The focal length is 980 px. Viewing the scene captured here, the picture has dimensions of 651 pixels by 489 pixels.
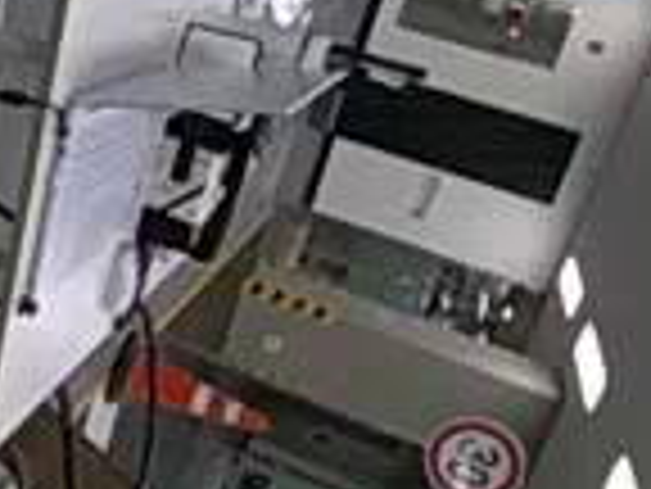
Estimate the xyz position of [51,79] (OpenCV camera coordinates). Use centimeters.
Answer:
(-27.5, -16.9, 96.5)

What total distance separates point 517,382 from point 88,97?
24.638 feet

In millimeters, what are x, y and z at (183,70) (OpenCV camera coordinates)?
(-190, -232, 1301)

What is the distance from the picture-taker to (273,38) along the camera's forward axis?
1403mm

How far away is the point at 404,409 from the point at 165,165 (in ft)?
23.818

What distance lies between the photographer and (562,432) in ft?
25.826

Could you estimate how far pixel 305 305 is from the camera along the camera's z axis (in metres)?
8.415

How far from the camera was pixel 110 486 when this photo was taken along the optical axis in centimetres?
220.2

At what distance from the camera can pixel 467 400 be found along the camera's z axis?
8.324m

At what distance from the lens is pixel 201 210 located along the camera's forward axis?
4.626ft

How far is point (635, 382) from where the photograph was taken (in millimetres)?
6628

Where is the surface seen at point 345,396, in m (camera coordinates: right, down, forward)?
(0.132, 1.270, 8.483)

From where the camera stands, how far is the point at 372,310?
855.2cm

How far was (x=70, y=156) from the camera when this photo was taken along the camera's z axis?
104.7 cm
